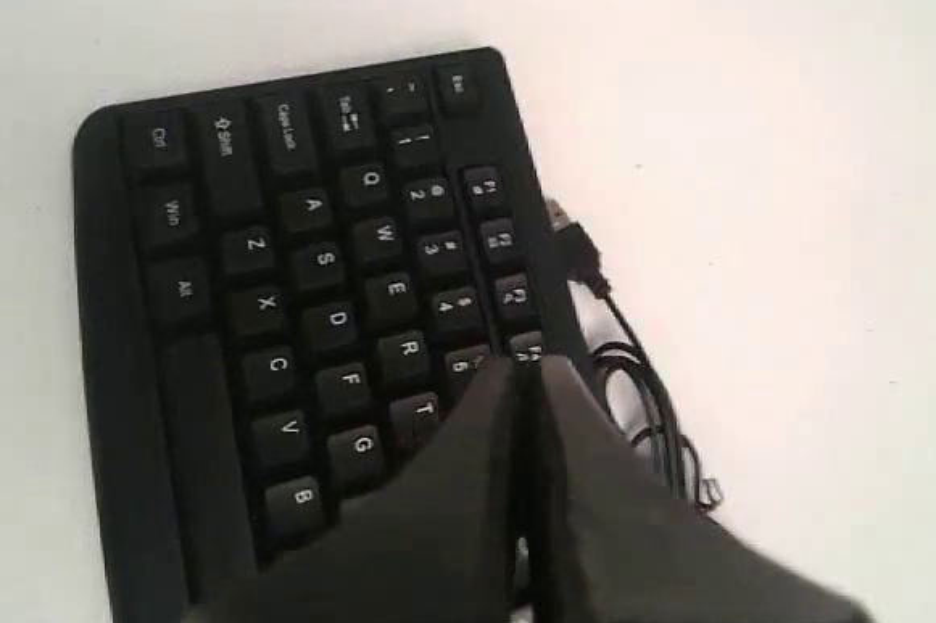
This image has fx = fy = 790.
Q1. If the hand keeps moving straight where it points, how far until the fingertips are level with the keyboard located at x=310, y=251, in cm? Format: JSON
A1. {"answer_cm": 12.3}

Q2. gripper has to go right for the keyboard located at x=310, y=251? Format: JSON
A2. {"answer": false}

